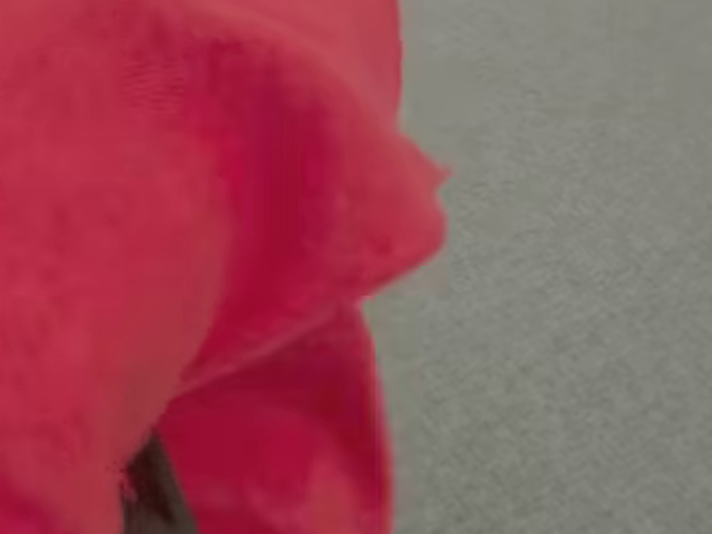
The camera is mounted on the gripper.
Operator: I'm trying to tell which is farther from the camera, point (568, 17) or point (531, 518).
Robot: Point (568, 17)
